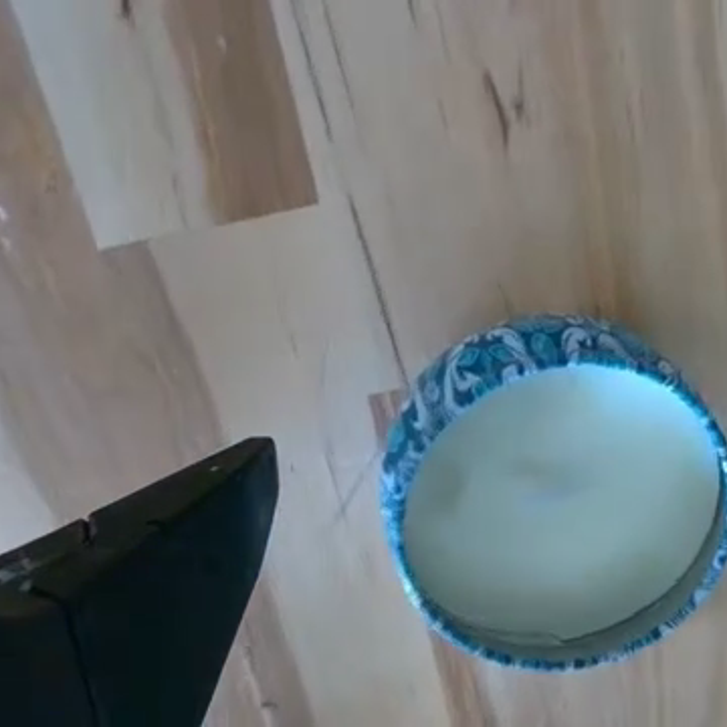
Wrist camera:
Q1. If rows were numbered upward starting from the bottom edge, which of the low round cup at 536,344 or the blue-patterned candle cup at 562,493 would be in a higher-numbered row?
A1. the low round cup

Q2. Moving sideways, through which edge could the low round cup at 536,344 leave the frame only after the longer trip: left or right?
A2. left

